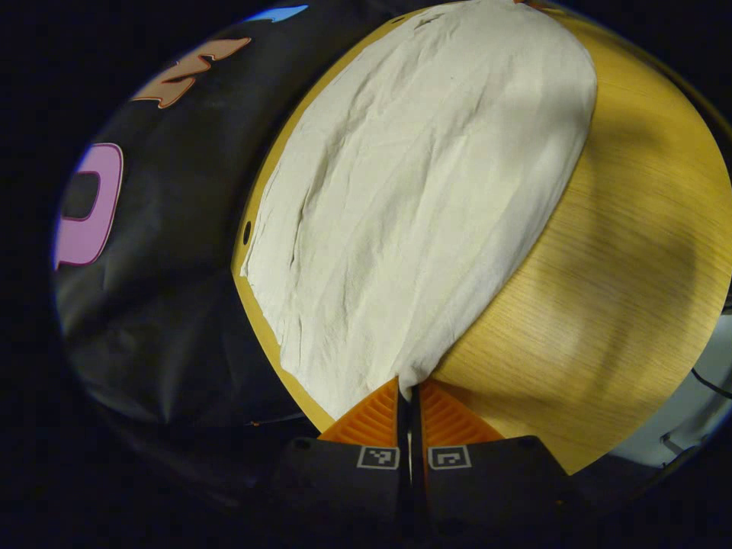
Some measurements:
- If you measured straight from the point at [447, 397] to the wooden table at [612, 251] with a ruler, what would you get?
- about 4.5 inches
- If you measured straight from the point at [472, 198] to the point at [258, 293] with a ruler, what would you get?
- about 13.4 inches
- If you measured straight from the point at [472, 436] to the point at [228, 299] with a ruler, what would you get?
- about 25.0 inches
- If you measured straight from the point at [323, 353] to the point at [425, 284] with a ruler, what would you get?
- about 4.8 inches
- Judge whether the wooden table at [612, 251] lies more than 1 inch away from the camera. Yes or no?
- yes
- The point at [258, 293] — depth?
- about 14.1 inches
